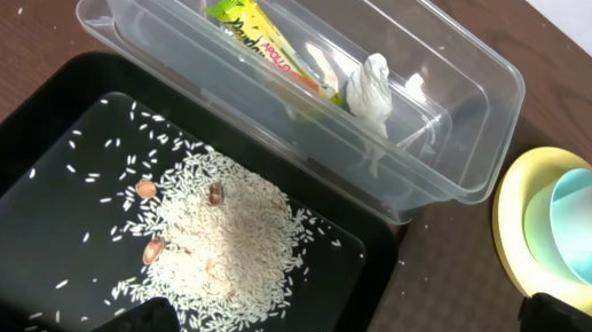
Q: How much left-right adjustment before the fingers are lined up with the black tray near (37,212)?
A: Left: 20.9 cm
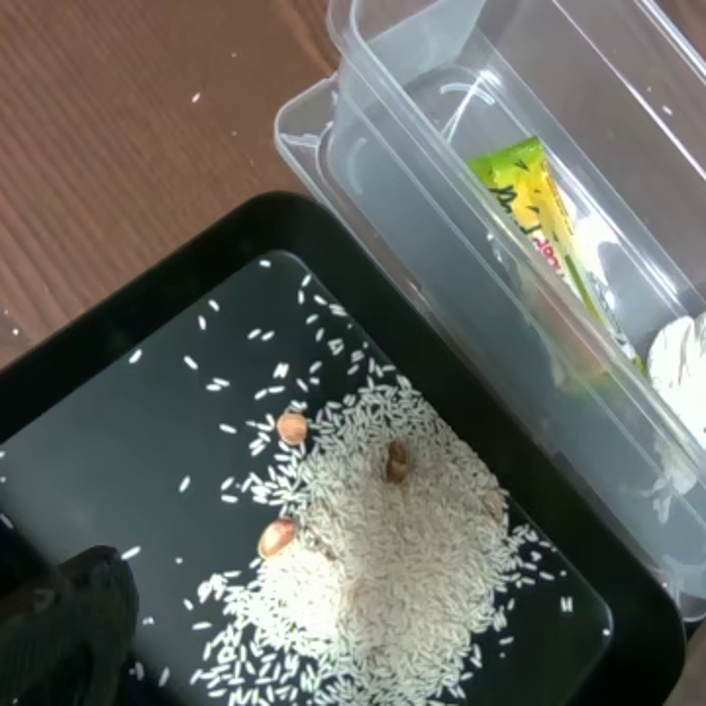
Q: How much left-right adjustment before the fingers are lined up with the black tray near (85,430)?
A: Left: 14.0 cm
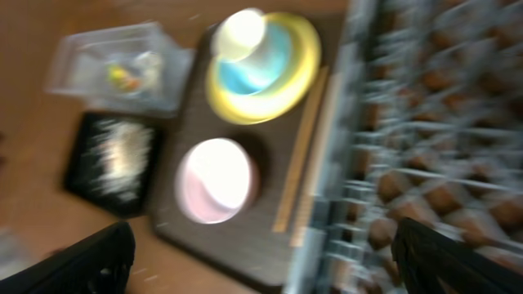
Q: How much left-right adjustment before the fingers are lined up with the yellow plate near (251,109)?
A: Left: 1.5 cm
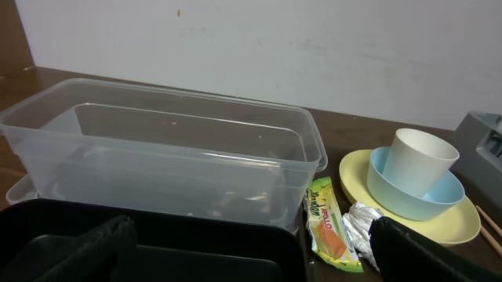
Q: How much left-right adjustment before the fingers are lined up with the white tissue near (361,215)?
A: Right: 12.5 cm
